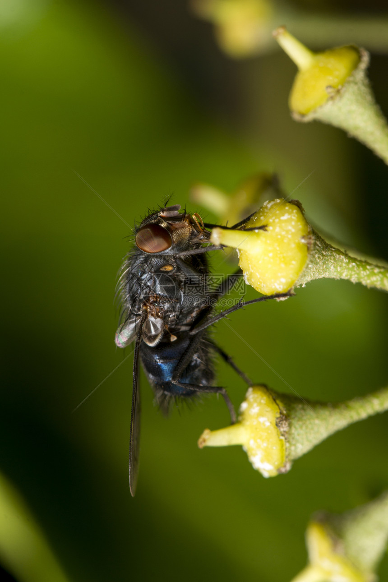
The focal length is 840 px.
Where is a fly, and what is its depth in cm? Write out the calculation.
Pixel: (171, 313)
Edges: (134, 493), (178, 204)
Span in the image = √((178 - 134)² + (493 - 204)²) = 292 px
Real span ≈ 1.5 cm
Depth = focal length × real span / span in the image = 840 × 1.5 / 292 = 4.3 cm
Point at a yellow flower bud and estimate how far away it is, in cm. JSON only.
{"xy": [270, 246], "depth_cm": 3.3}
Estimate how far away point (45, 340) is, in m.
0.04
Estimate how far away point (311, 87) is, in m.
0.04
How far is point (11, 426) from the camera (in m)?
0.04
